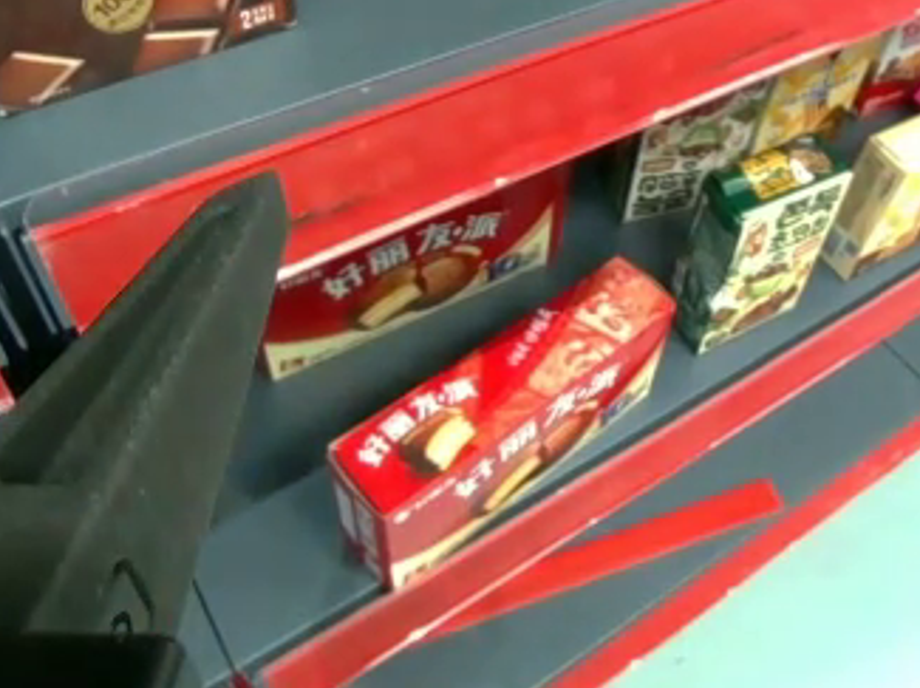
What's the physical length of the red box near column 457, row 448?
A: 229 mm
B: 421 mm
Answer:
A
